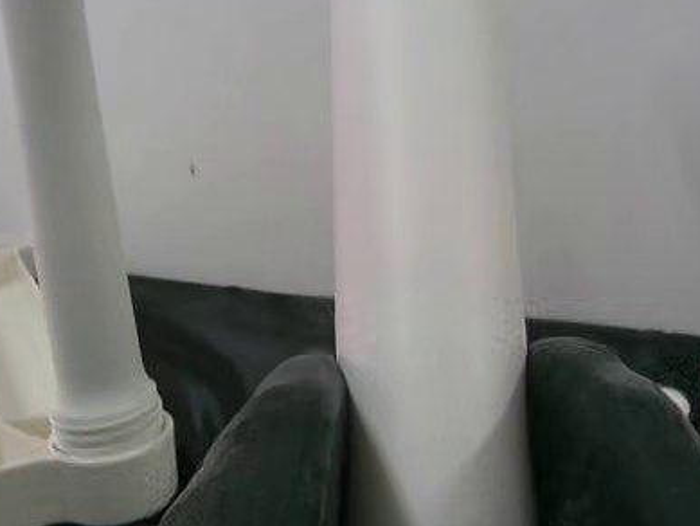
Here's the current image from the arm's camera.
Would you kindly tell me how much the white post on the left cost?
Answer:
I can't tell from the photo.
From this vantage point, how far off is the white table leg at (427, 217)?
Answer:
9.1cm.
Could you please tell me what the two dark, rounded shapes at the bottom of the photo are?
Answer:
The gripper's fingers
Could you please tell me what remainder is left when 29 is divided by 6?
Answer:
The remainder is 5.
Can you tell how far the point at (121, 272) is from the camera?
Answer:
31.5cm.
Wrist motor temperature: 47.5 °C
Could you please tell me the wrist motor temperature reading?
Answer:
47.5 °C
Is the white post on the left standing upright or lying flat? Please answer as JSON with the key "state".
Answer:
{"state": "upright"}
